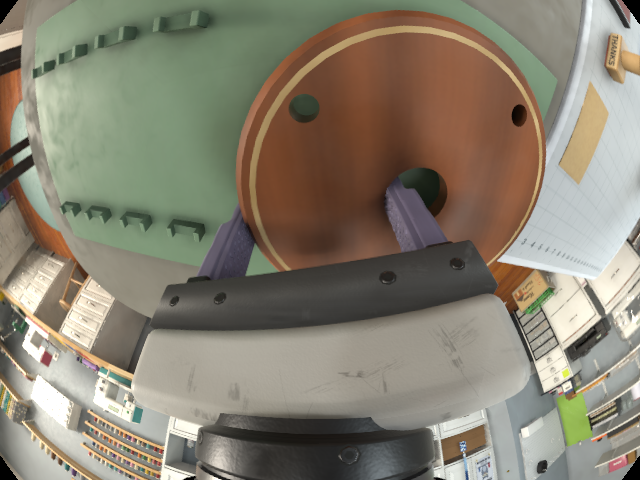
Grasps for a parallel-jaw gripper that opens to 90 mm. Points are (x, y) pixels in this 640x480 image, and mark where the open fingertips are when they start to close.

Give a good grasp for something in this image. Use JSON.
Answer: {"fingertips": [[185, 211], [191, 241]]}

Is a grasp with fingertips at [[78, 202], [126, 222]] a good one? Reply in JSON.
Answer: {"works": false, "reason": "blocked"}

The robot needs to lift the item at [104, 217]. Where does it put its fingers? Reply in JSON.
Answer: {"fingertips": [[96, 226], [109, 199]]}

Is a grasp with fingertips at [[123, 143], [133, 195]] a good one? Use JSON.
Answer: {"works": false, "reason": "misses"}

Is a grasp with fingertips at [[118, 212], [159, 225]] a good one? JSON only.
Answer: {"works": true}

